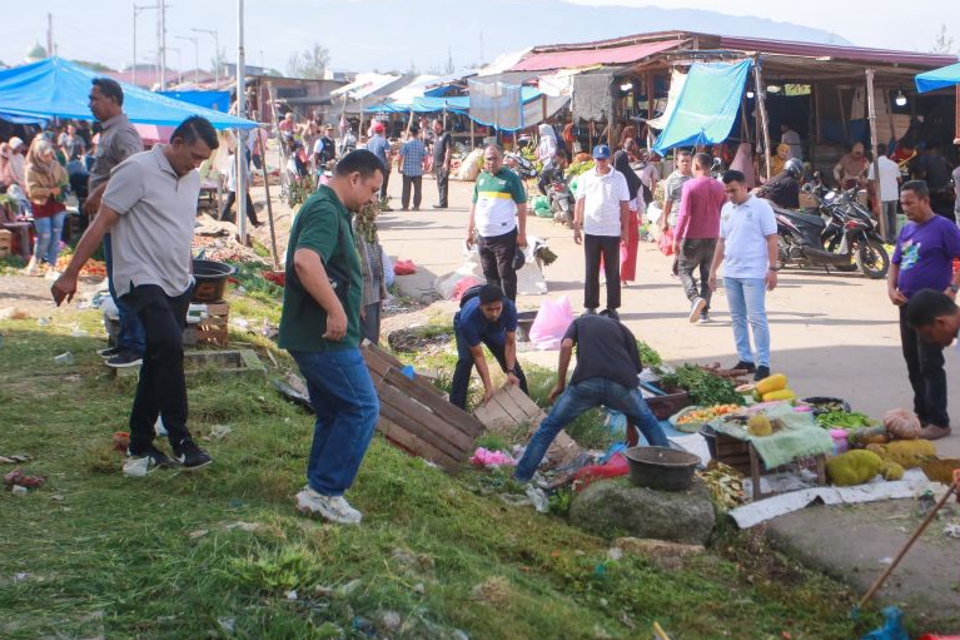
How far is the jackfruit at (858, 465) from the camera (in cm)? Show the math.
Edge pixels: (825, 474), (884, 462)
Real size ≈ 38.8 cm
Size in the image = √((884 - 825)² + (474 - 462)²) = 60 px
Focal length ≈ 1150 px
Distance from the camera = focal length · real size / size in the image = 1150 · 38.8 / 60 = 743.7 cm
